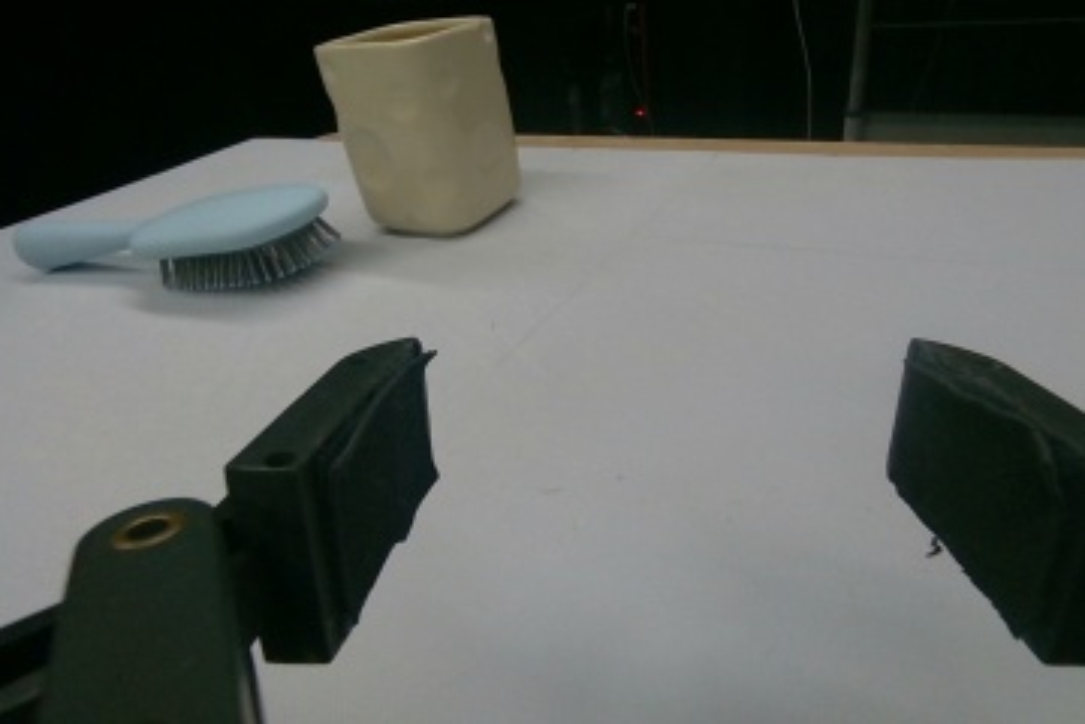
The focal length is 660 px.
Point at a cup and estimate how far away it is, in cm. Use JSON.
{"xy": [411, 73], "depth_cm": 33.2}
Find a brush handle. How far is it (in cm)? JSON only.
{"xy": [55, 245], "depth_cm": 39.5}
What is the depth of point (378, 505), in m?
0.081
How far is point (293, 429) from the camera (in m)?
0.073
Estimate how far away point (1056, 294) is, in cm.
26.3
